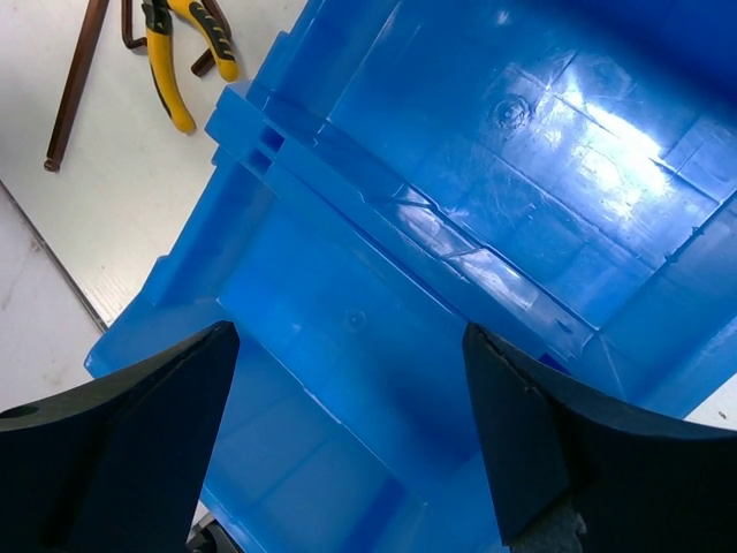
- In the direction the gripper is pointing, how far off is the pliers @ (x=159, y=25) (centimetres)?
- 26.2 centimetres
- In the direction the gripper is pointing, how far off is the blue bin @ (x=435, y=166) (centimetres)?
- 13.9 centimetres
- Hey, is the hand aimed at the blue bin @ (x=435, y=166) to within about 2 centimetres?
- No
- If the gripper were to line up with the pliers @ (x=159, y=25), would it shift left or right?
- Left
